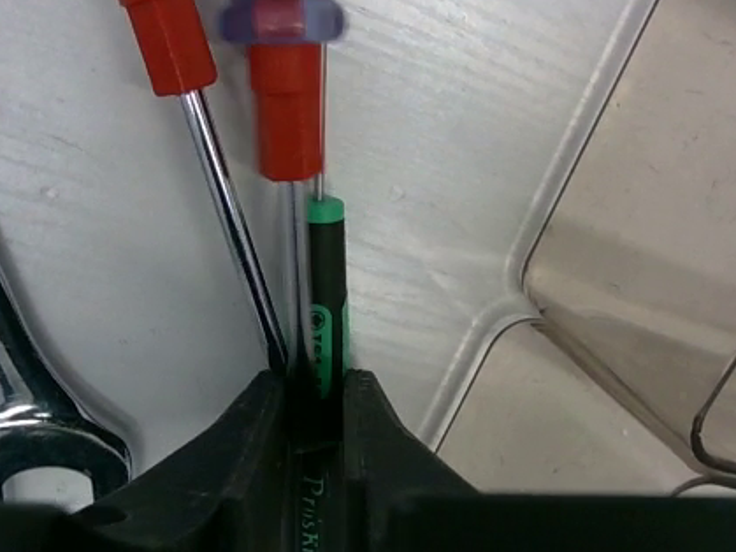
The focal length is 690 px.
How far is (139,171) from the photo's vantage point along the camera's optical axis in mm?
125

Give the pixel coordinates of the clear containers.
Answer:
[687,231]

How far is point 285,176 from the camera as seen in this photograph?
4.81 inches

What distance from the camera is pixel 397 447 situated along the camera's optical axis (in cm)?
9.8

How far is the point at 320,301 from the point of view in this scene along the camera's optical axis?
0.134 m

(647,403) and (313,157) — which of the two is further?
(647,403)

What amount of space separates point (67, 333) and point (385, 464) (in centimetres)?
7.6

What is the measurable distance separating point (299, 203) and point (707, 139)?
0.091 meters

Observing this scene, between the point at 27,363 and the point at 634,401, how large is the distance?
0.466 ft

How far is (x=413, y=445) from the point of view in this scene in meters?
0.098

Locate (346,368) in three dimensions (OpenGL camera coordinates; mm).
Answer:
(-5, -19, -143)

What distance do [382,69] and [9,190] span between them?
0.071 metres

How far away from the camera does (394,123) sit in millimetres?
134

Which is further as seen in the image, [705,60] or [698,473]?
[698,473]

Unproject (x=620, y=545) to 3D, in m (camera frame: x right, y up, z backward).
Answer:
(0.012, -0.013, -0.033)

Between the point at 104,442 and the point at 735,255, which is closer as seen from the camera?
the point at 104,442

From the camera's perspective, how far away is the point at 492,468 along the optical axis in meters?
0.171

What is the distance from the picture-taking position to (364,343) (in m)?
0.150
